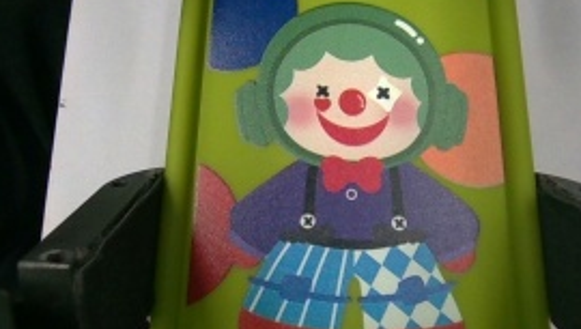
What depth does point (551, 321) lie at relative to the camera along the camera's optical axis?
0.077 meters

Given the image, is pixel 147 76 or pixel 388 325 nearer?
pixel 388 325

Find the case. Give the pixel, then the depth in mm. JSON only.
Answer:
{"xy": [349, 170], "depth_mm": 82}

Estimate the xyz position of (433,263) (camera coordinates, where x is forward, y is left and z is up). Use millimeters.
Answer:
(77, -24, -16)

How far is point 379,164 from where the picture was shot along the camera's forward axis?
0.269 feet

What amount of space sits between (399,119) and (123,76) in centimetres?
14.0

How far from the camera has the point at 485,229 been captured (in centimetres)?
7.9

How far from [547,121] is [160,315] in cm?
16.2

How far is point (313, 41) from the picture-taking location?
8.9 centimetres

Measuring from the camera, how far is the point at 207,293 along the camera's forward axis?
78 mm

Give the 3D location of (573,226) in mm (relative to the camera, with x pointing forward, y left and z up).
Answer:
(71, -44, -10)

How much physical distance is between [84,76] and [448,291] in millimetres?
169

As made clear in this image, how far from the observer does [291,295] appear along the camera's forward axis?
0.076 m

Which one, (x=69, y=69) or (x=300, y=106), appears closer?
(x=300, y=106)

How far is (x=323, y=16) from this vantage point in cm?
9.1

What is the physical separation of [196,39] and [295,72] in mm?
20

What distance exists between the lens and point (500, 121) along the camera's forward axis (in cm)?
8.4

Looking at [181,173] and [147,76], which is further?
[147,76]
